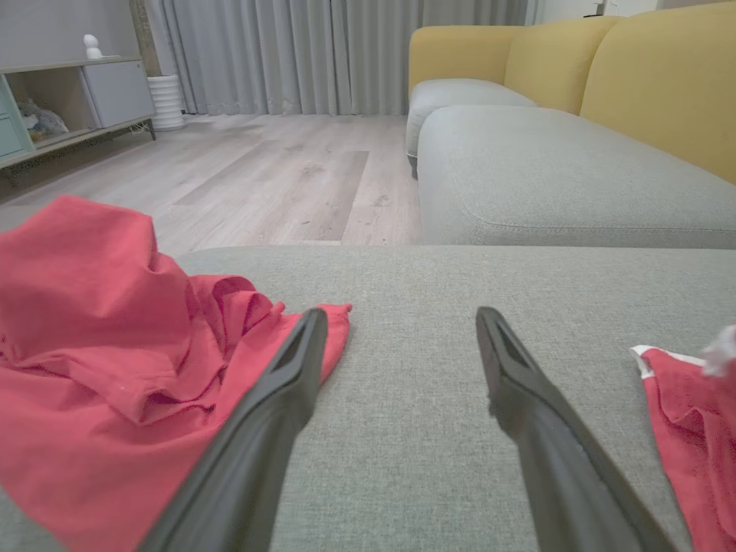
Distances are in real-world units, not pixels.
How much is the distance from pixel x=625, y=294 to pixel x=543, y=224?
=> 26.5 cm
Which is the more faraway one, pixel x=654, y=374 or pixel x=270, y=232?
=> Pixel x=270, y=232
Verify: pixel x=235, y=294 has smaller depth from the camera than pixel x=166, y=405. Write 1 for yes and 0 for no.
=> 0
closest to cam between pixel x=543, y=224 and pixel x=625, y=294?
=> Pixel x=625, y=294
